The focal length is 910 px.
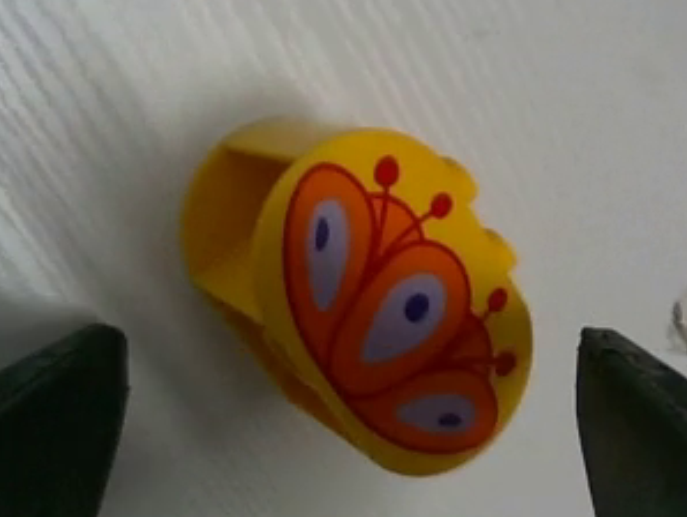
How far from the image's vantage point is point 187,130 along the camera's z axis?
0.499ft

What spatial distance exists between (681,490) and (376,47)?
0.330 ft

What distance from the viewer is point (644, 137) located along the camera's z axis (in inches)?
8.12

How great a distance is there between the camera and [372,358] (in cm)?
12.9

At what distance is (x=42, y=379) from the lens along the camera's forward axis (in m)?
0.12

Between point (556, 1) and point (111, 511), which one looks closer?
point (111, 511)

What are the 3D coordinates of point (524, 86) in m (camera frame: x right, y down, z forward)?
(0.038, -0.036, 0.186)

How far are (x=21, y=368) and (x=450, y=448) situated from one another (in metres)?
0.06

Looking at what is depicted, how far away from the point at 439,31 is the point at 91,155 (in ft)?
0.23

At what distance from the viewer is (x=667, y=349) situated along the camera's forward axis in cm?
22.3

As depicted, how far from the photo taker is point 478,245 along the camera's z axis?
13.4 centimetres

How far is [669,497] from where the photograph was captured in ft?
0.33

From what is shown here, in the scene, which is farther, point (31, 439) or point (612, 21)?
point (612, 21)

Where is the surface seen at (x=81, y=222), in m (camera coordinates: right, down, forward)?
(-0.042, -0.006, 0.146)

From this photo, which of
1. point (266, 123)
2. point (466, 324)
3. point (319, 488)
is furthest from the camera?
point (319, 488)

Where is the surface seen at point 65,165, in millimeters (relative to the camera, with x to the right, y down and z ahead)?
(-44, -15, 143)

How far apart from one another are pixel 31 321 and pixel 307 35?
6.7 cm

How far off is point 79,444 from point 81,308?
2.4 cm

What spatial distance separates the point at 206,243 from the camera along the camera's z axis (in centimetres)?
15.5

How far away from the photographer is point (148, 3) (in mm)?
145

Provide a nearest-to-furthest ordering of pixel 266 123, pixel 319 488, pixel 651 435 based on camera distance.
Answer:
pixel 651 435
pixel 266 123
pixel 319 488

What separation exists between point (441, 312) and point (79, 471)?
0.190ft

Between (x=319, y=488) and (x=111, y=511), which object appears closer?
(x=111, y=511)
